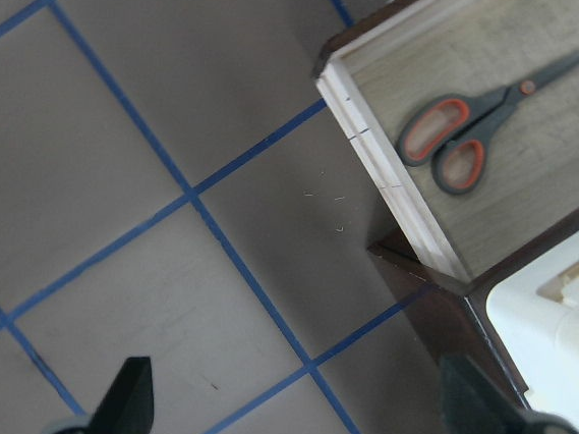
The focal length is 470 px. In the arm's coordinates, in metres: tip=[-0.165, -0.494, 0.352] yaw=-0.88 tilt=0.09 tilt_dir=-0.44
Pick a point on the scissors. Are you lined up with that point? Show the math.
Scissors: pixel (451, 131)
Going straight down, the gripper lands at: (240, 261)
Offset right in the picture ≈ 0.169 m
Offset up in the picture ≈ 0.123 m
Picture right, in the arm's axes = (cos(yaw), sin(yaw)) = (cos(-0.88), sin(-0.88)) = (0.637, -0.771)
Picture up, in the arm's axes = (-sin(yaw), cos(yaw)) = (0.771, 0.637)
Move = offset right × picture right + offset up × picture up = 0.169 × (0.637, -0.771) + 0.123 × (0.771, 0.637) = (0.202, -0.052) m
Target = tip + move = (-0.165, -0.494) + (0.202, -0.052) = (0.037, -0.546) m
Distance to move = √(0.202² + (-0.052)²) = 0.209 m
Lined up (within 0.02 m)? 0.209 ≥ 0.02, so no
